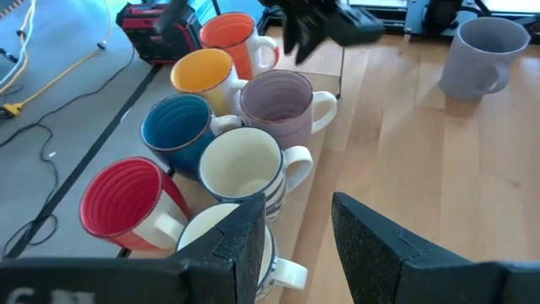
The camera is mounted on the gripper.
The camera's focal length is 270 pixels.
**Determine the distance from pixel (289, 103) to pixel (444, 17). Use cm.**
40.8 centimetres.

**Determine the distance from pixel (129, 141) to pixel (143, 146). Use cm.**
11.6 centimetres.

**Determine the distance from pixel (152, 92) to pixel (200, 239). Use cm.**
208.0 centimetres.

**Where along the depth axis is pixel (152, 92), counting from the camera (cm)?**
191.8 centimetres.

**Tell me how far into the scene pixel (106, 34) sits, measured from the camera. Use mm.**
2453 millimetres.

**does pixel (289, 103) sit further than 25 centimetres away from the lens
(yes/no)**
Yes.

